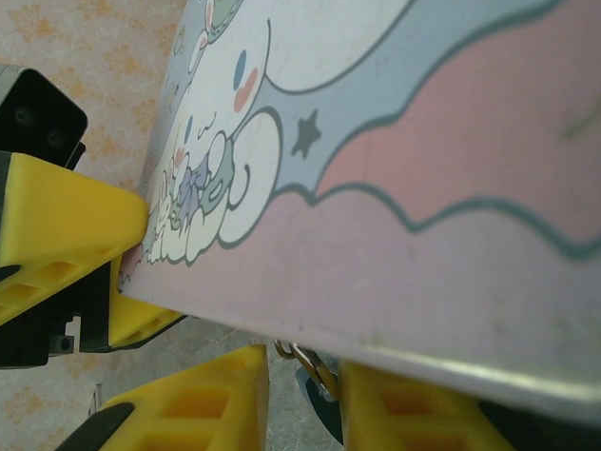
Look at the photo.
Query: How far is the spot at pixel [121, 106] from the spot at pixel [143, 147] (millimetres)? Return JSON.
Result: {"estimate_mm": 74}
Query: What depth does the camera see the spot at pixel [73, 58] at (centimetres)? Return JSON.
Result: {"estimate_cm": 58.3}
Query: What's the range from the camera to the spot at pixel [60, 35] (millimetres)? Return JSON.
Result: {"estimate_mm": 572}
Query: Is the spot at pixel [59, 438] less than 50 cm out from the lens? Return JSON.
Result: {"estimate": false}
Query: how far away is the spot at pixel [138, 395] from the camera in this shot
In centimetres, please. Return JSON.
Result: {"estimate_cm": 6.8}
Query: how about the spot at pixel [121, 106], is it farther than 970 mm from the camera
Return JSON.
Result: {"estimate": false}
